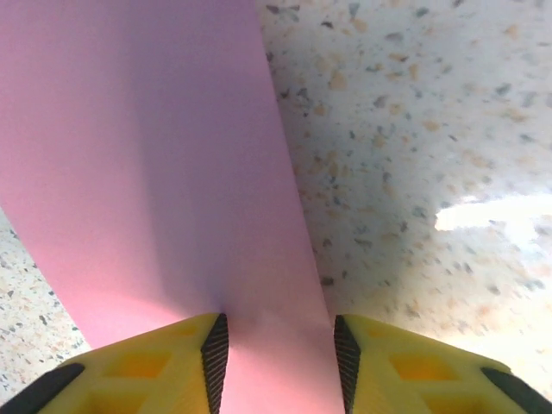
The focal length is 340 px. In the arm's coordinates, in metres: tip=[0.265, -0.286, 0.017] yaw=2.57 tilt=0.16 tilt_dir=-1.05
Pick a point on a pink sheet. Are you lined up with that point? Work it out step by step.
Pink sheet: at (148, 193)
Where the gripper would land: (281, 323)
Offset right in the image ≈ -0.036 m
Offset up in the image ≈ 0.036 m
Image right, in the arm's axes = (cos(yaw), sin(yaw)) = (cos(2.57), sin(2.57)) = (-0.841, 0.541)
Image up, in the arm's axes = (-sin(yaw), cos(yaw)) = (-0.541, -0.841)
Move = offset right × image right + offset up × image up = -0.036 × (-0.841, 0.541) + 0.036 × (-0.541, -0.841) = (0.011, -0.050) m
Target = tip + move = (0.265, -0.286) + (0.011, -0.050) = (0.276, -0.336) m
Length of the move = √(0.011² + (-0.050)²) = 0.051 m
Lined up (within 0.02 m)? 0.051 ≥ 0.02, so no
